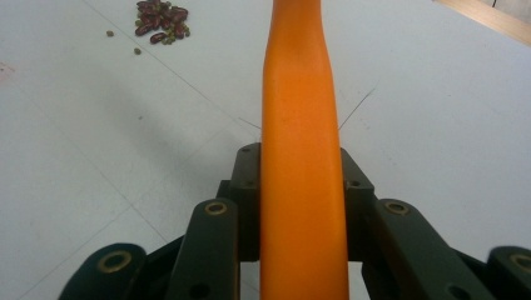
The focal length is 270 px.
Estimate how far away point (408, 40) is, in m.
0.28
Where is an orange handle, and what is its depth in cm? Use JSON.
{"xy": [303, 231], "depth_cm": 7.1}
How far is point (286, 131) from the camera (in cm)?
8.1
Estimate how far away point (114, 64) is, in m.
0.22
